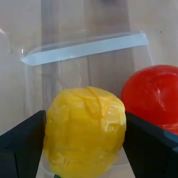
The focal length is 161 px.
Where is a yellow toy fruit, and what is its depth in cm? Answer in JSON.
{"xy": [85, 129], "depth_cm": 7.8}
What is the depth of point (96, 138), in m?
0.078
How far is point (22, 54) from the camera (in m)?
0.145
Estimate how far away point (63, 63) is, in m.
0.144
